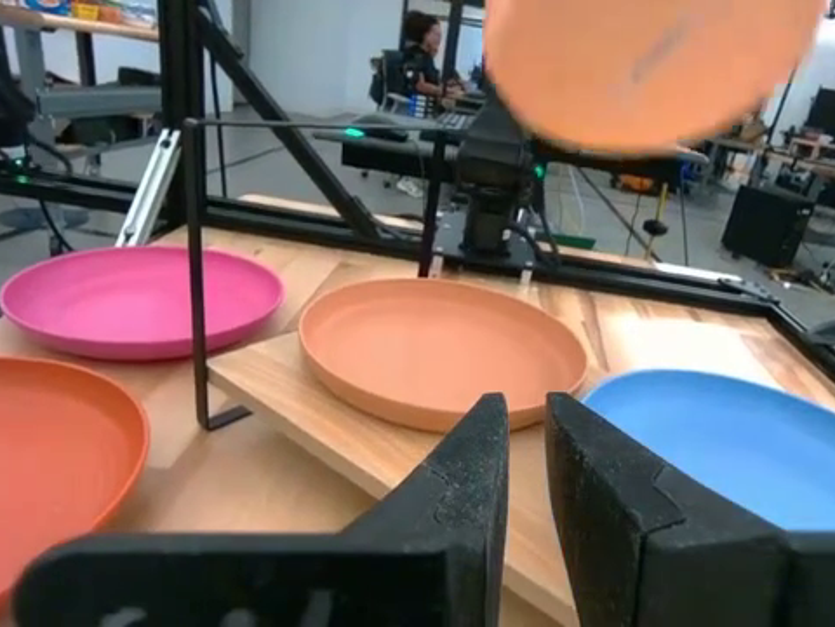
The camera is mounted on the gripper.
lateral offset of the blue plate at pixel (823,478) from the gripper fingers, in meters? right 0.185 meters
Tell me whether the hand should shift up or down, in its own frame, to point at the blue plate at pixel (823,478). down
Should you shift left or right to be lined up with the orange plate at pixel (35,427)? left
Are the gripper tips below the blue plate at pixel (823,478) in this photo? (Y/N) N
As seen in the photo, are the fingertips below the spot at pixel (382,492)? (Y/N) N
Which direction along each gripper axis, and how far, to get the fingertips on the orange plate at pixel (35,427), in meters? left 0.251 meters / down 0.107 meters / forward 0.166 meters
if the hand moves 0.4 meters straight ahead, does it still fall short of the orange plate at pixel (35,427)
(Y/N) N
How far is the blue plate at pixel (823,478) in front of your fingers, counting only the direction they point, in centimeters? roughly 16.9 centimeters
